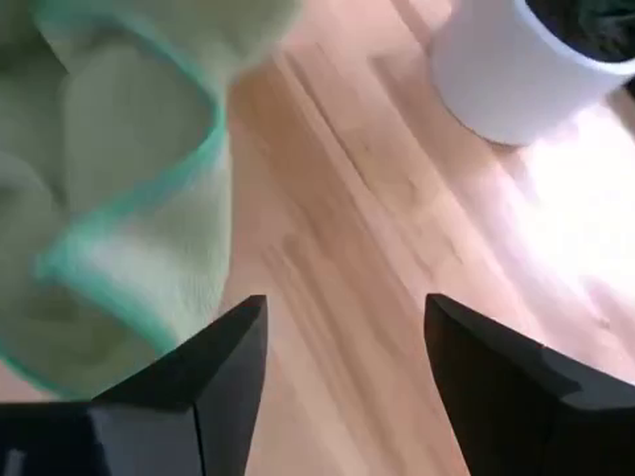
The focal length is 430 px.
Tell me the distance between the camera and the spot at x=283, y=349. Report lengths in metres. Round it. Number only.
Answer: 0.20
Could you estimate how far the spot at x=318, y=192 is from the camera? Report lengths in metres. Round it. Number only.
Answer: 0.23
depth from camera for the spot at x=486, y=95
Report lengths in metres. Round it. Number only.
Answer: 0.25
